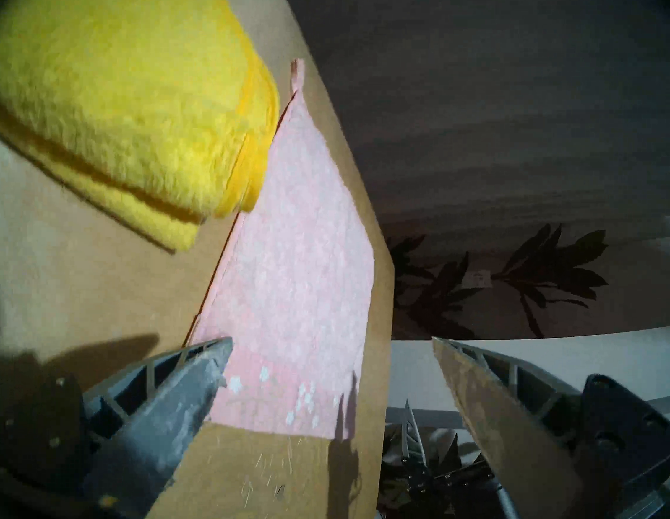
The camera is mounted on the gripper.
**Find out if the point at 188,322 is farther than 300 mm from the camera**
No

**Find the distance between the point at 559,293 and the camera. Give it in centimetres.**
110.7 cm

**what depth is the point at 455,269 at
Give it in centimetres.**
124.6 cm

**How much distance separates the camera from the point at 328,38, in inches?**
31.3 in

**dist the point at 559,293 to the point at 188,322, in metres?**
1.406 m

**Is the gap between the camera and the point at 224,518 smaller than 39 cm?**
Yes

